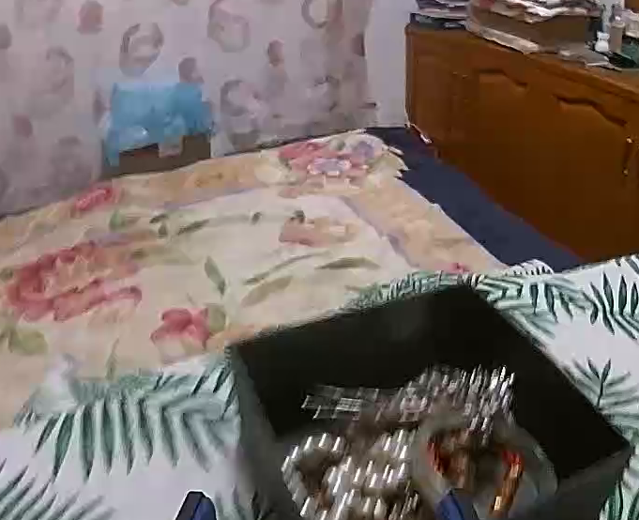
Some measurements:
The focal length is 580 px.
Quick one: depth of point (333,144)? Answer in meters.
1.46
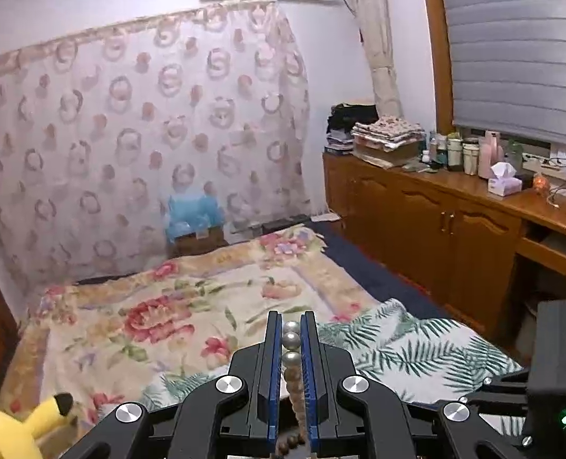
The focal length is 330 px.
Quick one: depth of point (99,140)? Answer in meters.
1.69
